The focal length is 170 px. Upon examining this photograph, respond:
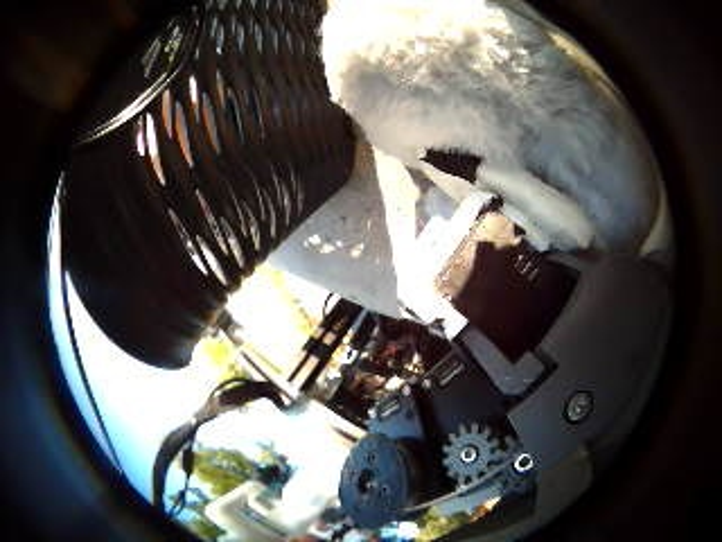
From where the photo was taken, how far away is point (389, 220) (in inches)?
5.21

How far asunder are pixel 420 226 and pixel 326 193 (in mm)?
72

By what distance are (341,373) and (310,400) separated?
0.639ft

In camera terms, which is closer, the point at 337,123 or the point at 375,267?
the point at 337,123

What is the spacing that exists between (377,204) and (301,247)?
0.446 ft

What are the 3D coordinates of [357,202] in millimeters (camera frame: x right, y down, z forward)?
(-1, -53, 135)

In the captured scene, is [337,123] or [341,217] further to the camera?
[341,217]

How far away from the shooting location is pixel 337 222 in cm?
16.2

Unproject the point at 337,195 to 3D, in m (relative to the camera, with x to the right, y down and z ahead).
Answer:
(-0.019, -0.061, 0.139)

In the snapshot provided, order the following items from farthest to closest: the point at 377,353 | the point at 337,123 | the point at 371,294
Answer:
the point at 377,353
the point at 371,294
the point at 337,123

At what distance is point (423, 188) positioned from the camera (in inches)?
4.03

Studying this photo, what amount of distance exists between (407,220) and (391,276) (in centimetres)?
6.9

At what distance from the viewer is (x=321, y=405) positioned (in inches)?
10.06

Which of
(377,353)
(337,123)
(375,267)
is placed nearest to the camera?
(337,123)

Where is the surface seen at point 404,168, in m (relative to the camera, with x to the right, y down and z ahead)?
(0.029, -0.064, 0.099)

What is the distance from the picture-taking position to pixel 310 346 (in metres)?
0.290

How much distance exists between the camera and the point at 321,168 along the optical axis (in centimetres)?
8.2

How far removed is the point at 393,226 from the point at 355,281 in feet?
0.327

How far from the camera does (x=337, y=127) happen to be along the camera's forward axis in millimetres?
80

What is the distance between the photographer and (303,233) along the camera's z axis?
0.659 ft

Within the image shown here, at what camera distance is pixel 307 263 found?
9.63 inches

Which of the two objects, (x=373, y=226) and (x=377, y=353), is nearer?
(x=373, y=226)

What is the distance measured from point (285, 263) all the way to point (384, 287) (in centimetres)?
18.7
